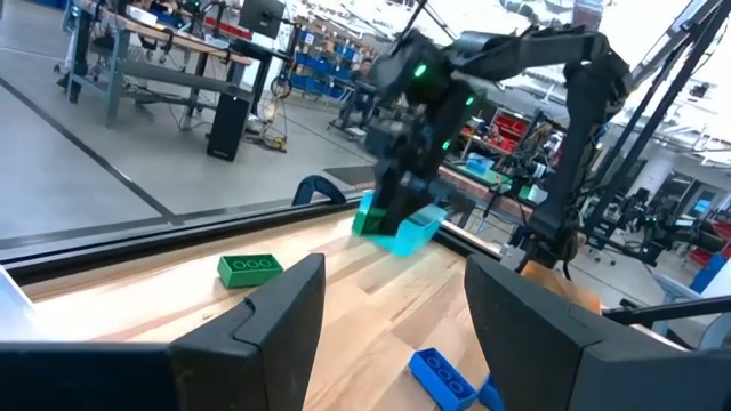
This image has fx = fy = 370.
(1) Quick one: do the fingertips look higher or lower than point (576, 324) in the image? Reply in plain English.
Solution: In the image, the fingertips appear higher than point (576, 324).
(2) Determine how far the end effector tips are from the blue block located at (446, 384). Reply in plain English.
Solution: The blue block located at (446, 384) lies roughly 29.7 cm from the fingertips.
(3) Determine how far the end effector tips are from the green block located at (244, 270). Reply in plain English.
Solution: The green block located at (244, 270) lies roughly 32.8 cm from the fingertips.
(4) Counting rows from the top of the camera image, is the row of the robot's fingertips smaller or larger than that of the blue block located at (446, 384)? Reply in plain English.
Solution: The row number is smaller for the robot's fingertips.
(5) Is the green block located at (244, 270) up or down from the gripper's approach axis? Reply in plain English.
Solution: In the gripper's frame, pointing straight at the green block located at (244, 270) requires the gripper to move down.
